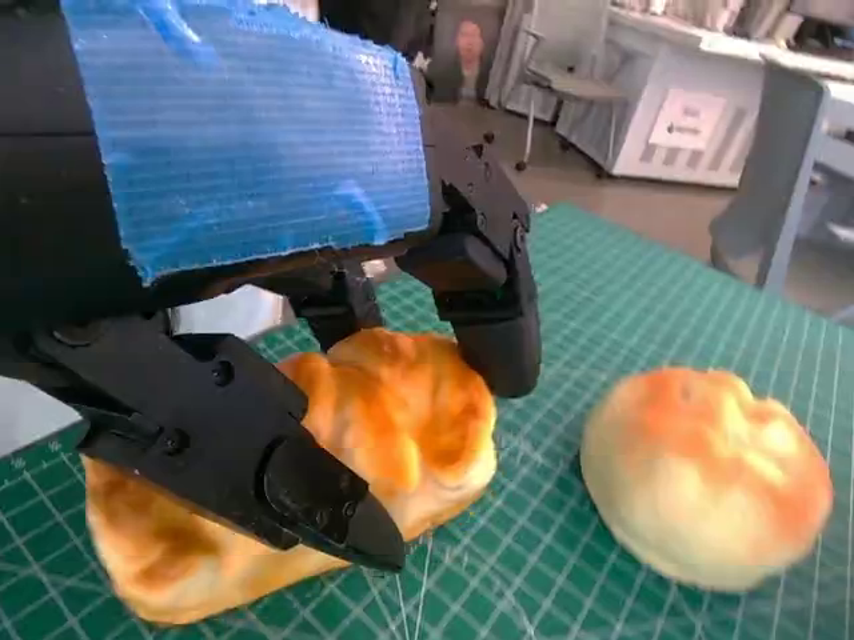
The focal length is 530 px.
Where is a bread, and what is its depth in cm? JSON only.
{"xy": [707, 479], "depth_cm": 15.0}
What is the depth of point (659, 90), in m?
2.553
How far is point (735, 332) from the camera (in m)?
0.304
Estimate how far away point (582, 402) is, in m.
0.229
